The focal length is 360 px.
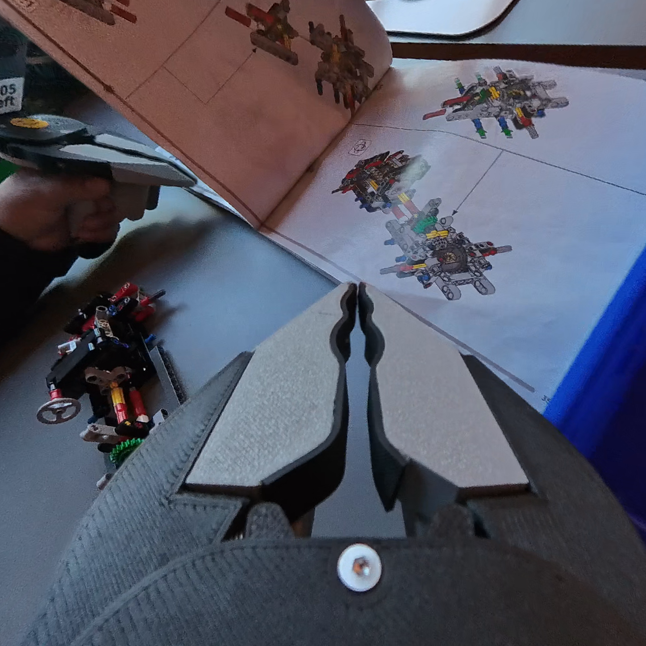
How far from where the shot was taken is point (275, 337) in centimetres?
10.4

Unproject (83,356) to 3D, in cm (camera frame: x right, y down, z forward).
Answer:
(-16.6, 2.3, 27.4)

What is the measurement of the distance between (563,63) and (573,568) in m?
0.315

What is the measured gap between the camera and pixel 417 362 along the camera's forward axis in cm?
9.1

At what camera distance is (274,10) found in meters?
0.258

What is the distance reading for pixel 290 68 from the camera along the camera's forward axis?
275mm

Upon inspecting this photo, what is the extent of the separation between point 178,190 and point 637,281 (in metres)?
0.426

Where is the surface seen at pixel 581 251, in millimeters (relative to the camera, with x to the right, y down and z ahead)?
(138, -38, 177)

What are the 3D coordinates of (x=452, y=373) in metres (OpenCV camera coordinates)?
(0.033, 0.013, 0.087)

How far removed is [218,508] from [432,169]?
241mm

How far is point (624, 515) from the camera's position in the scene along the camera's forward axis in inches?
2.18

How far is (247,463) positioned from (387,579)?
3.2cm

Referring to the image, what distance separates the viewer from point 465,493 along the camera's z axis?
0.201 feet

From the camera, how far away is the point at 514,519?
5.7cm

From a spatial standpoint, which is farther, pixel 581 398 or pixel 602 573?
pixel 581 398

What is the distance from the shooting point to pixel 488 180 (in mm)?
217

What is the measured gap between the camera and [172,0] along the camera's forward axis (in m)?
0.237

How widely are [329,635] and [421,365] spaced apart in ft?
0.193

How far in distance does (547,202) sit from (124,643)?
0.239 m
